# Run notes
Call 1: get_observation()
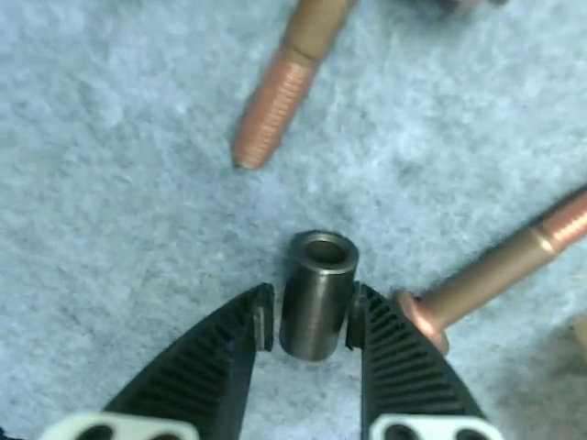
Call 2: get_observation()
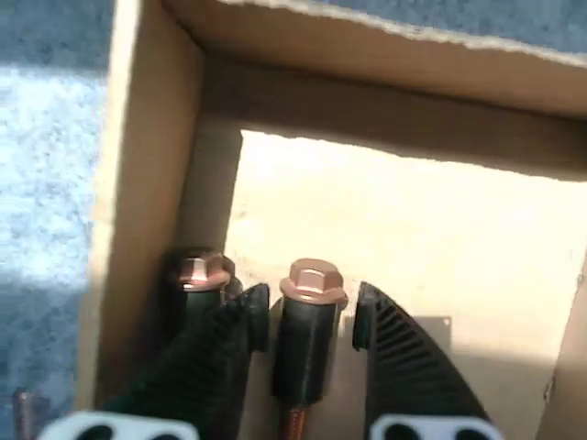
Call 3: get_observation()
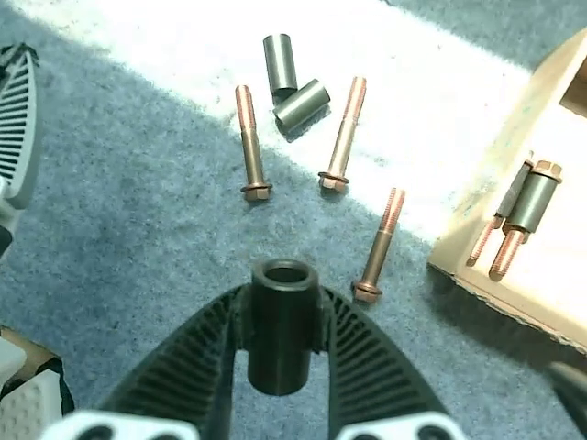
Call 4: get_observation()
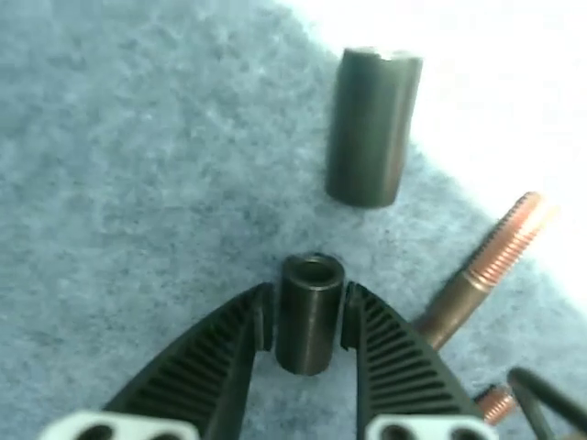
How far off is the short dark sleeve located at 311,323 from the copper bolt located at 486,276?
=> Around 50 millimeters
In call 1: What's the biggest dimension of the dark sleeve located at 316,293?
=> Around 35 millimeters
